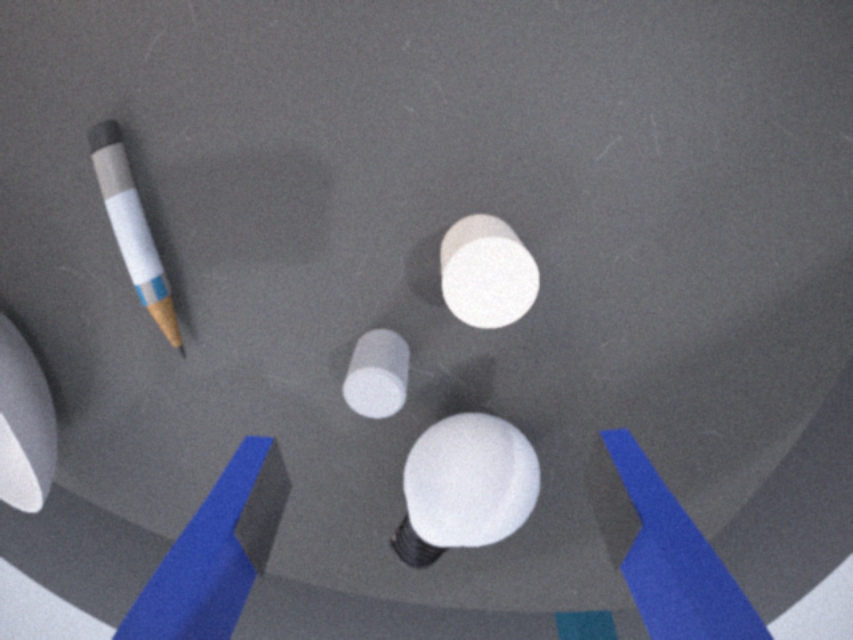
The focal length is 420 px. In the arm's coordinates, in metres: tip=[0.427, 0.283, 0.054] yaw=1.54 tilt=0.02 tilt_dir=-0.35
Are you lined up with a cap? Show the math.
Cap: at (487, 272)
Spot straight below the gripper: (436, 341)
Offset right in the image ≈ 0.016 m
Offset up in the image ≈ 0.040 m
Image right, in the arm's axes = (cos(yaw), sin(yaw)) = (cos(1.54), sin(1.54)) = (0.031, 1.000)
Image up, in the arm's axes = (-sin(yaw), cos(yaw)) = (-1.000, 0.031)
Move = offset right × image right + offset up × image up = 0.016 × (0.031, 1.000) + 0.040 × (-1.000, 0.031) = (-0.040, 0.017) m
Target = tip + move = (0.427, 0.283) + (-0.040, 0.017) = (0.387, 0.300) m
Distance to move = √((-0.040)² + 0.017²) = 0.043 m
Lined up (within 0.02 m)? 0.043 ≥ 0.02, so no
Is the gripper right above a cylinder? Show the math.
Cylinder: at (377, 374)
Spot straight below the gripper: (436, 341)
Offset right in the image ≈ -0.018 m
Offset up in the image ≈ 0.005 m (as if seen from straight overhead; perspective puts the point's pixel below the landing spot)
Image right, in the arm's axes = (cos(yaw), sin(yaw)) = (cos(1.54), sin(1.54)) = (0.031, 1.000)
Image up, in the arm's axes = (-sin(yaw), cos(yaw)) = (-1.000, 0.031)
Move = offset right × image right + offset up × image up = -0.018 × (0.031, 1.000) + 0.005 × (-1.000, 0.031) = (-0.006, -0.018) m
Target = tip + move = (0.427, 0.283) + (-0.006, -0.018) = (0.421, 0.265) m
Distance to move = √((-0.006)² + (-0.018)²) = 0.019 m
Lined up (within 0.02 m)? 0.019 < 0.02, so yes
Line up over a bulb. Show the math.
Bulb: at (464, 487)
Spot straight below the gripper: (436, 341)
Offset right in the image ≈ 0.009 m
Offset up in the image ≈ -0.031 m
Image right, in the arm's axes = (cos(yaw), sin(yaw)) = (cos(1.54), sin(1.54)) = (0.031, 1.000)
Image up, in the arm's axes = (-sin(yaw), cos(yaw)) = (-1.000, 0.031)
Move = offset right × image right + offset up × image up = 0.009 × (0.031, 1.000) + (-0.031) × (-1.000, 0.031) = (0.031, 0.008) m
Target = tip + move = (0.427, 0.283) + (0.031, 0.008) = (0.458, 0.291) m
Distance to move = √(0.031² + 0.008²) = 0.032 m
Already lined up (within 0.02 m)? 0.032 ≥ 0.02, so no
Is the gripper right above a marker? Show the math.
Marker: at (132, 227)
Spot straight below the gripper: (436, 341)
Offset right in the image ≈ -0.113 m
Offset up in the image ≈ 0.057 m
Image right, in the arm's axes = (cos(yaw), sin(yaw)) = (cos(1.54), sin(1.54)) = (0.031, 1.000)
Image up, in the arm's axes = (-sin(yaw), cos(yaw)) = (-1.000, 0.031)
Move = offset right × image right + offset up × image up = -0.113 × (0.031, 1.000) + 0.057 × (-1.000, 0.031) = (-0.061, -0.111) m
Target = tip + move = (0.427, 0.283) + (-0.061, -0.111) = (0.366, 0.172) m
Distance to move = √((-0.061)² + (-0.111)²) = 0.127 m
Lined up (within 0.02 m)? 0.127 ≥ 0.02, so no
